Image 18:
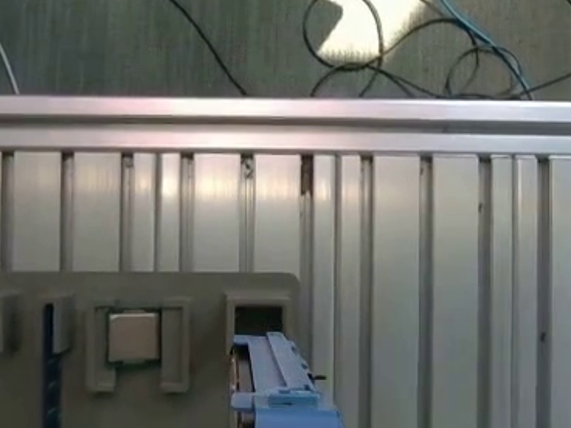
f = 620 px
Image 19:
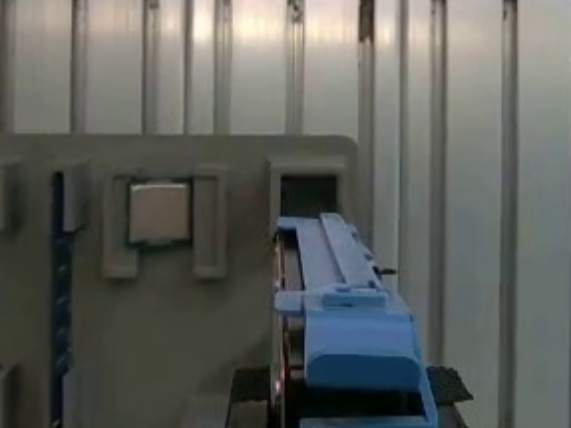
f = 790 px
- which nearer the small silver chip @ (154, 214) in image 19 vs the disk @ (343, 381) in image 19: disk
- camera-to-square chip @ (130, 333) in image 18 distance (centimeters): 38.9
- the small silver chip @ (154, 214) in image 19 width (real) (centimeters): 3.1
